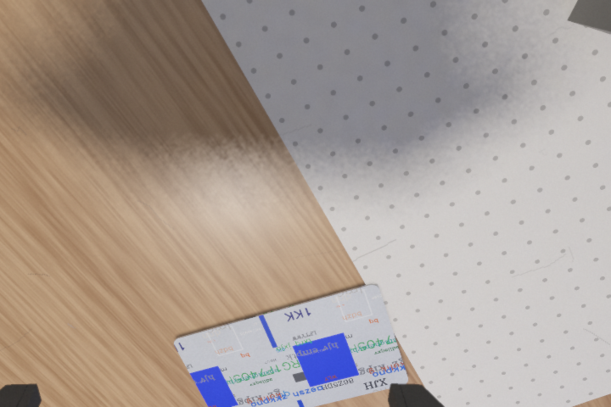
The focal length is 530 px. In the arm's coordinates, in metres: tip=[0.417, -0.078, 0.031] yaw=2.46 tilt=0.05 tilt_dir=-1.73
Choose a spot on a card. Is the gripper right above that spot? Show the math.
Card: at (298, 354)
Spot straight below the gripper: (234, 225)
Offset right in the image: about 0.026 m
Offset up in the image: about -0.059 m
Image right, in the arm's axes = (cos(yaw), sin(yaw)) = (cos(2.46), sin(2.46)) = (-0.777, 0.630)
Image up, in the arm's axes = (-sin(yaw), cos(yaw)) = (-0.630, -0.777)
Move = offset right * image right + offset up * image up = 0.026 * (-0.777, 0.630) + (-0.059) * (-0.630, -0.777) = (0.017, 0.062) m
Target = tip + move = (0.417, -0.078) + (0.017, 0.062) = (0.434, -0.016) m
Length of the move = sqrt(0.017^2 + 0.062^2) = 0.064 m
Lined up (within 0.02 m)? 0.064 >= 0.02, so no
